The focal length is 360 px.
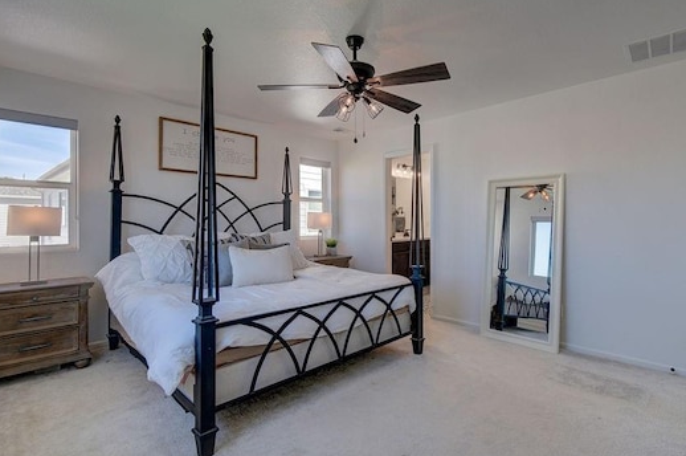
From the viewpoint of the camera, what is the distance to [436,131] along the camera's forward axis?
14.8ft

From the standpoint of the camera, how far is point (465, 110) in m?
4.14

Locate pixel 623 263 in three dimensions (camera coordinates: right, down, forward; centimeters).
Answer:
(253, 32, 305)

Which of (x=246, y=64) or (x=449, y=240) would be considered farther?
(x=449, y=240)

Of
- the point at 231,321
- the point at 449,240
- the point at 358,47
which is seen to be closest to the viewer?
the point at 231,321

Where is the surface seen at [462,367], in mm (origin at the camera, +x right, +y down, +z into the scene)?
(1031, 1192, 3014)

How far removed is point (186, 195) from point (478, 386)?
360 centimetres

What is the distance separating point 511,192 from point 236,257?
293cm

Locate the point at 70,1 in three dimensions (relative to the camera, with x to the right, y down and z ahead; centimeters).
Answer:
(-161, -135, 224)

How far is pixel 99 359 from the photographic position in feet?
11.1

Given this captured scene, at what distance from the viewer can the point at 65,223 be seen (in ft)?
11.9

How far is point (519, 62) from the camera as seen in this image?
2.83 meters

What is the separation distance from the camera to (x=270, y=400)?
2569 mm

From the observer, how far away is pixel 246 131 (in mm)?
4724

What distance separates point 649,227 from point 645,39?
5.01ft

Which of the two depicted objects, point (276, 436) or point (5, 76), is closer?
point (276, 436)

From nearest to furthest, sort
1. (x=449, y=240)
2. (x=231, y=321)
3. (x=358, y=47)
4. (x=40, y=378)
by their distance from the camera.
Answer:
1. (x=231, y=321)
2. (x=358, y=47)
3. (x=40, y=378)
4. (x=449, y=240)

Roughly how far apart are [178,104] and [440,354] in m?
3.84

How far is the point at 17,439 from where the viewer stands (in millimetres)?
2196

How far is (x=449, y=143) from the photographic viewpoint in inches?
172

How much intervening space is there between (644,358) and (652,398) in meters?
0.67

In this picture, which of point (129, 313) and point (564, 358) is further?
point (564, 358)

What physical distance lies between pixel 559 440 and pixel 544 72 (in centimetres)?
282
